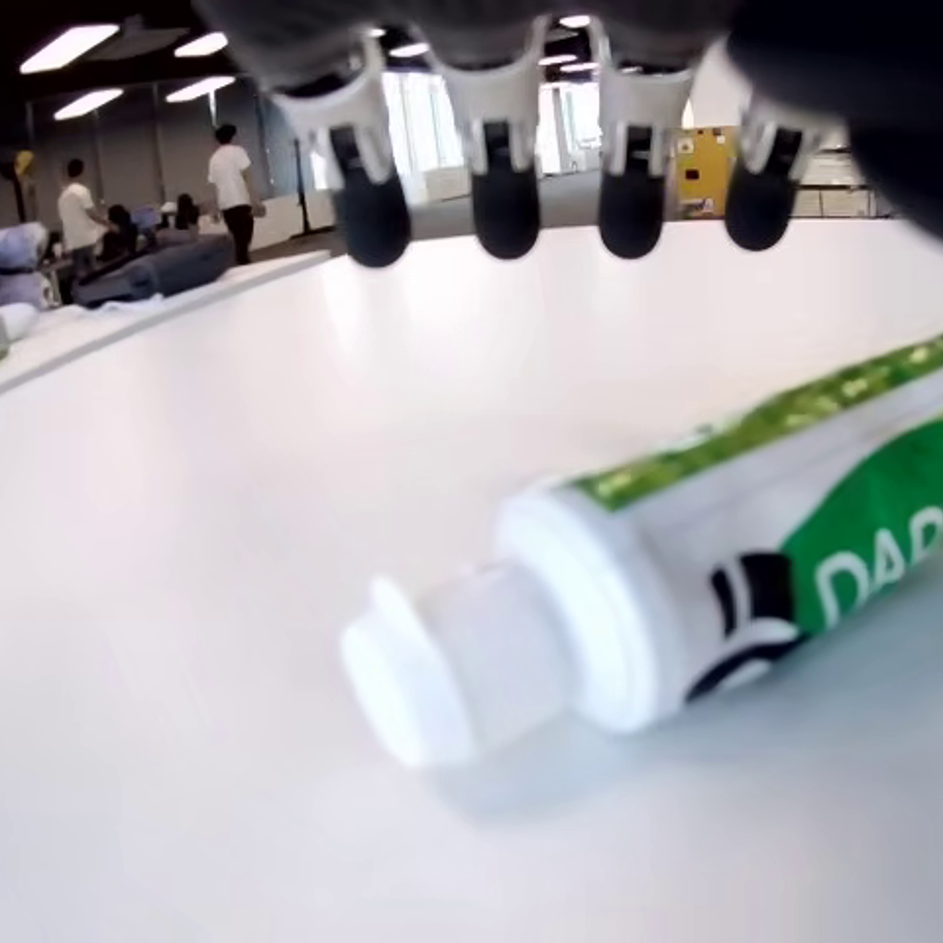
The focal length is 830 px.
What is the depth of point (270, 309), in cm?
41.6
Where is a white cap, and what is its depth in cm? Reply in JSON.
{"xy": [456, 672], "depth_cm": 6.5}
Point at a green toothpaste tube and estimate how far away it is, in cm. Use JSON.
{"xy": [659, 578], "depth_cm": 7.0}
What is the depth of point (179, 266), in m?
0.570
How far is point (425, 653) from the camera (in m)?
0.064
